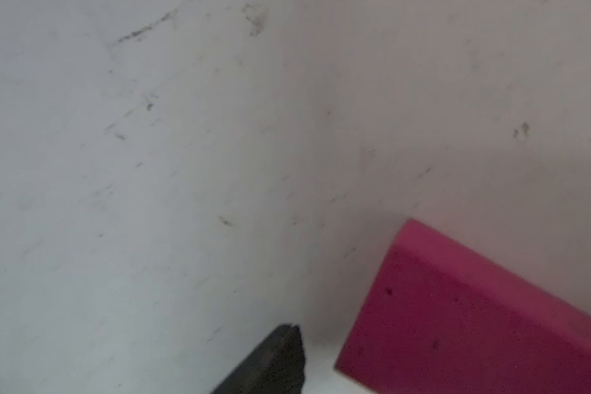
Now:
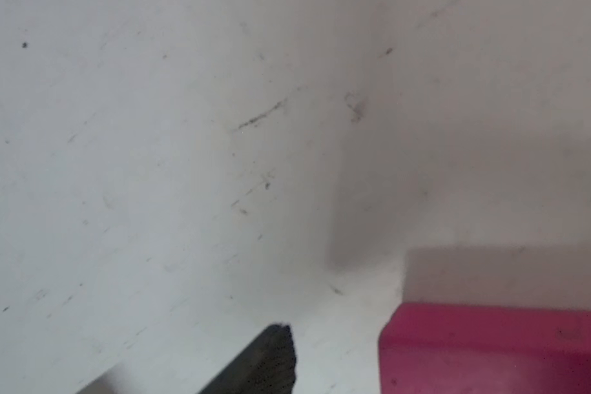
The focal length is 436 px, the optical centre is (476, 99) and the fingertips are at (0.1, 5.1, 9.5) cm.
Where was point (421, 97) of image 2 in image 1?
[327, 10]
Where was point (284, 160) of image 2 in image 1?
[170, 78]
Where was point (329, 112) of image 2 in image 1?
[225, 26]
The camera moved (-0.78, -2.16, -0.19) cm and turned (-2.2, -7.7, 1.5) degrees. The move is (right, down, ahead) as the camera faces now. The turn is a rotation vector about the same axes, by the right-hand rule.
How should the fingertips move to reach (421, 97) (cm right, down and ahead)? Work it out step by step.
Match in image 1: (327, 10)
Lens distortion: small
With the camera's turn undone = (327, 10) rotated by (2.2, 7.7, -1.5) degrees = (387, -1)
Disparity in y = -1 - 97 = -98 px
Pixels from centre = -1 - 99 = -100 px
Depth = (focal length × move down - pixels from centre × move ahead) / disparity = (436 × (-2.16) - (-100) × (-0.19)) / (-98) = (-941.76 - 19) / (-98) = -960.76 / (-98) = 9.8 cm
Right of the camera = (x - centre x) × depth / focal length = (421 - 476) × 9.8 / 436 = -1.2 cm
Down from the camera = (y - centre y) × depth / focal length = (97 - 99) × 9.8 / 436 = 0.0 cm
From the fingertips = (right, down, depth) - fingertips = (-1.2, 0.0, 9.8) - (0.1, 5.1, 9.5) = (-1.3, -5.1, 0.3) cm
Is that point where the fingertips would close? no
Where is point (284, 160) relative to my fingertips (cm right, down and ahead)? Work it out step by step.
Match in image 1: (170, 78)
Lens distortion: small
With the camera's turn undone = (170, 78) rotated by (2.2, 7.7, -1.5) degrees = (249, 70)
Disparity in y = 70 - 160 = -90 px
Pixels from centre = 70 - 99 = -29 px
Depth = (focal length × move down - pixels from centre × move ahead) / disparity = (436 × (-2.16) - (-29) × (-0.19)) / (-90) = (-941.76 - 5.51) / (-90) = -947.27 / (-90) = 10.5 cm
Right of the camera = (x - centre x) × depth / focal length = (284 - 476) × 10.5 / 436 = -4.6 cm
Down from the camera = (y - centre y) × depth / focal length = (160 - 99) × 10.5 / 436 = 1.5 cm
From the fingertips = (right, down, depth) - fingertips = (-4.6, 1.5, 10.5) - (0.1, 5.1, 9.5) = (-4.7, -3.6, 1.0) cm
Is that point where the fingertips would close? no
